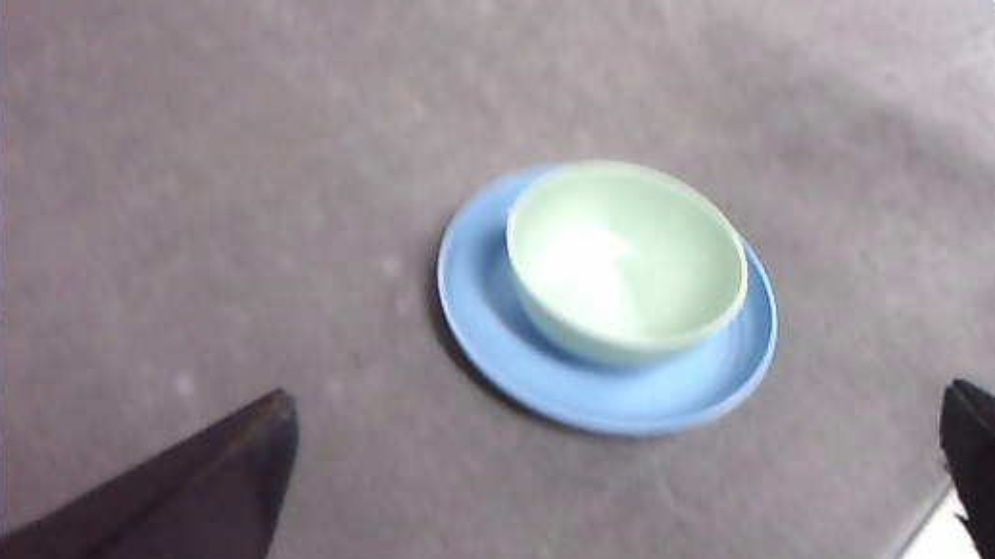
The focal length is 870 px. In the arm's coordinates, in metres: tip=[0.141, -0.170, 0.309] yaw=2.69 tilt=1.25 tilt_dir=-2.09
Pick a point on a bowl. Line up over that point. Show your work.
Bowl: pixel (625, 262)
Spot straight below the gripper: below the picture
Gap right in the picture ≈ 0.052 m
Gap up in the picture ≈ 0.320 m
Picture right, in the arm's axes = (cos(yaw), sin(yaw)) = (cos(2.69), sin(2.69)) = (-0.900, 0.436)
Picture up, in the arm's axes = (-sin(yaw), cos(yaw)) = (-0.436, -0.900)
Move = gap right * picture right + gap up * picture up = 0.052 * (-0.900, 0.436) + 0.320 * (-0.436, -0.900) = (-0.186, -0.265) m
Target = tip + move = (0.141, -0.170) + (-0.186, -0.265) = (-0.045, -0.435) m
Length of the move = sqrt((-0.186)^2 + (-0.265)^2) = 0.324 m
Lined up before the move (within 0.02 m)? 0.324 >= 0.02, so no
